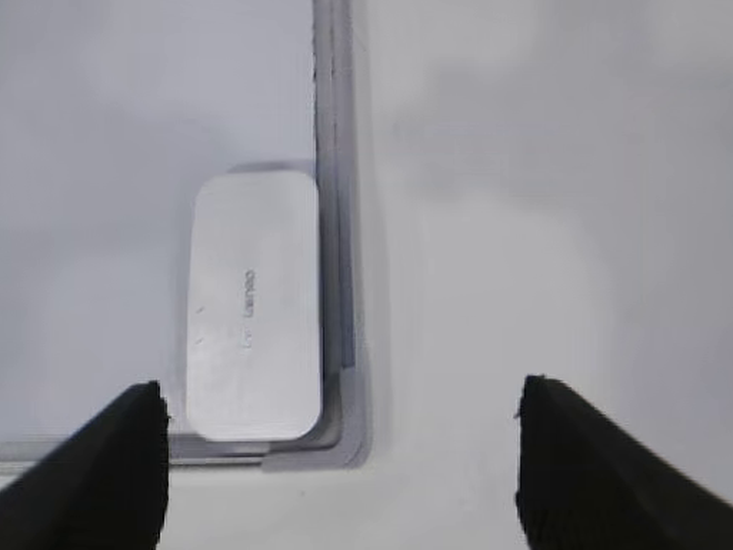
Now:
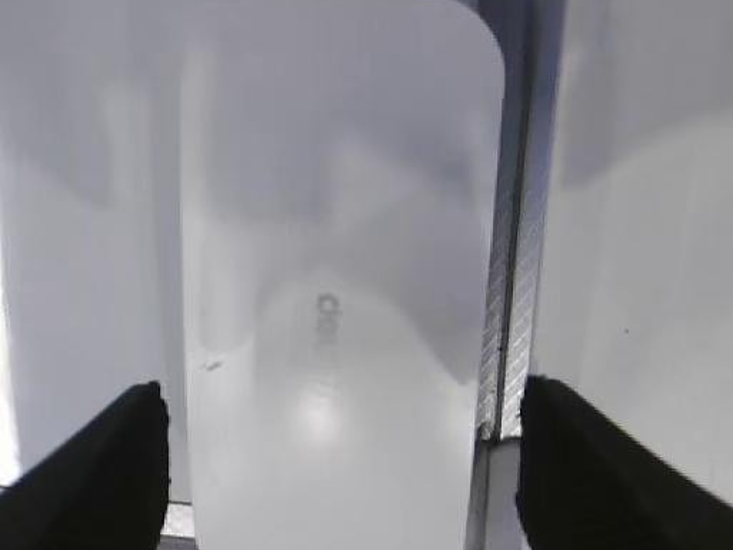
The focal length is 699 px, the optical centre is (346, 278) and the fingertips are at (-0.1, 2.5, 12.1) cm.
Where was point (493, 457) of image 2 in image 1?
[342, 373]
